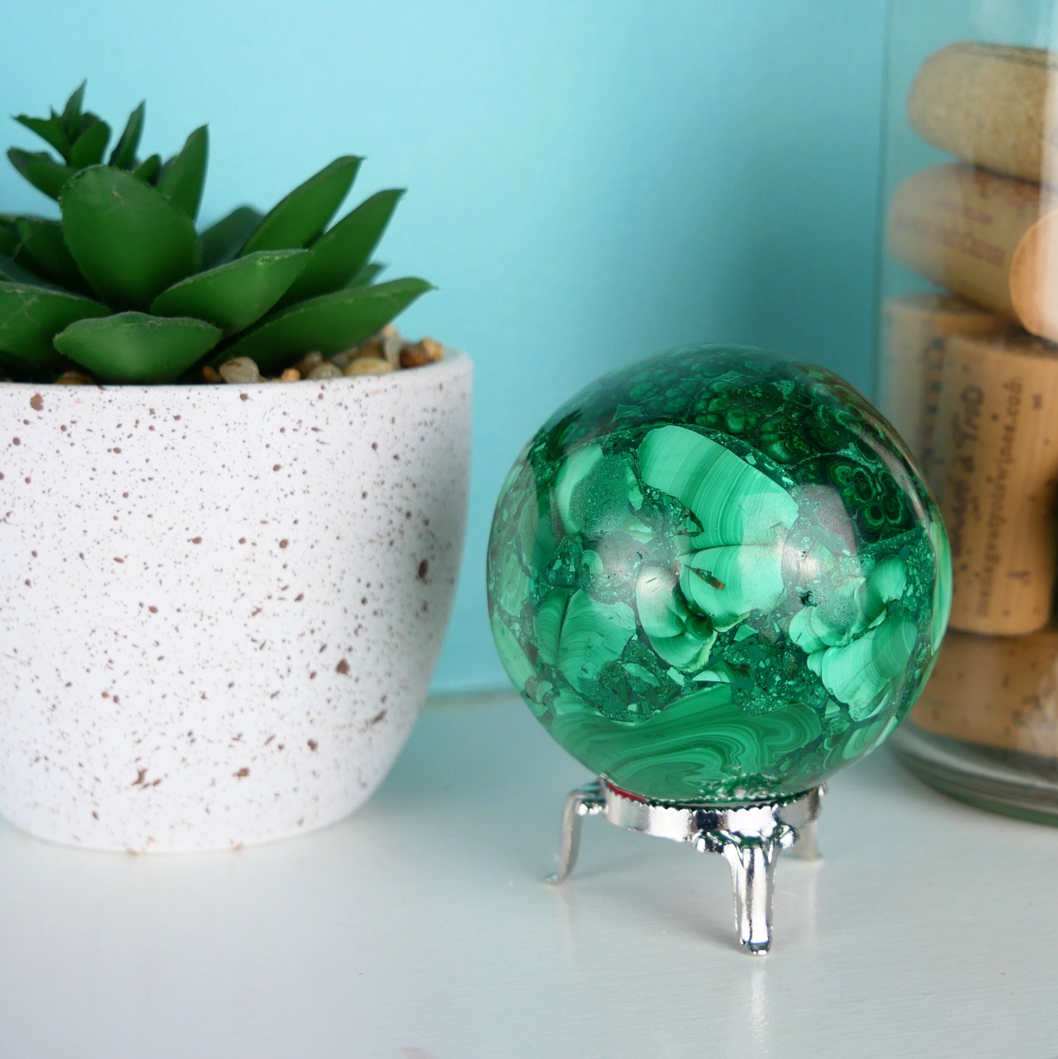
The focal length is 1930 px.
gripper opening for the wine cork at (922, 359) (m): 0.022
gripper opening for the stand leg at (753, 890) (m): 0.005
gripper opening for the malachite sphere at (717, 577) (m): 0.055
